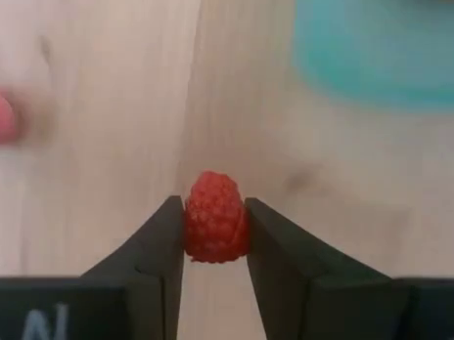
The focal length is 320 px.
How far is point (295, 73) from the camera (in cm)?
12.3
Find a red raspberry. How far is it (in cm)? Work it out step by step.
Pixel: (217, 226)
Endpoints: (216, 173), (216, 262)
Span in the image = 262 - 173 = 89 px
True span ≈ 2.8 cm
Distance from the camera = focal length * true span / span in the image = 320 * 2.8 / 89 = 10.1 cm
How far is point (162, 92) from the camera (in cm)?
13.0
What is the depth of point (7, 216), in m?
0.14
